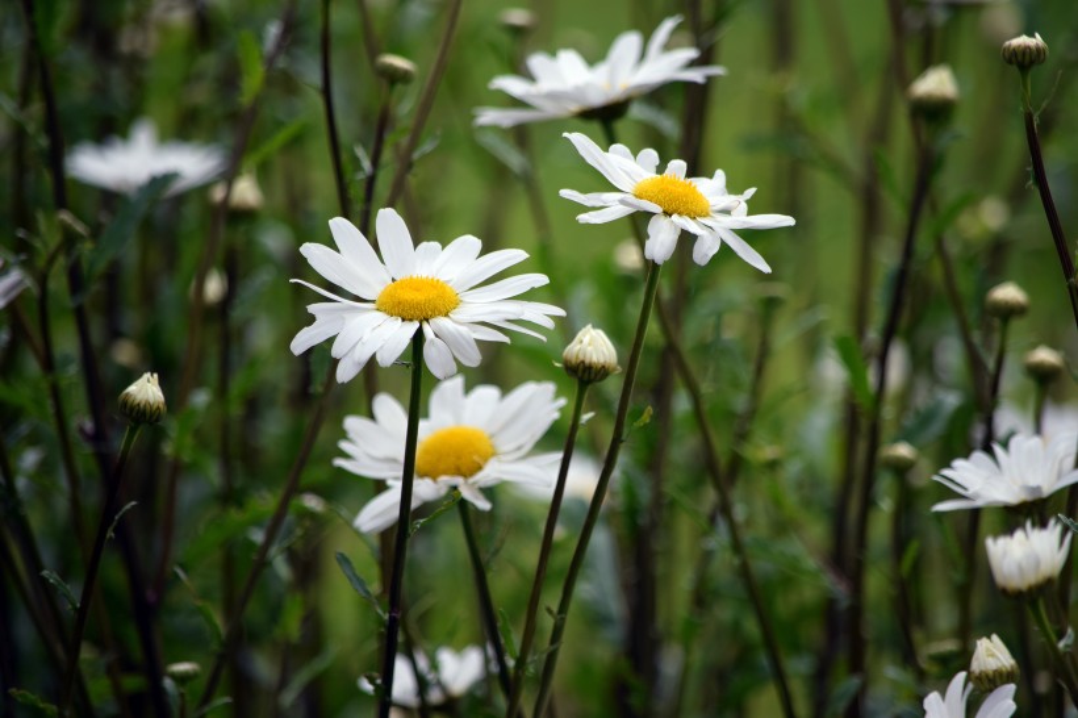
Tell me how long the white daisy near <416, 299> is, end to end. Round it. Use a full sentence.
The physical length of the white daisy near <416, 299> comes to roughly 0.05 m.
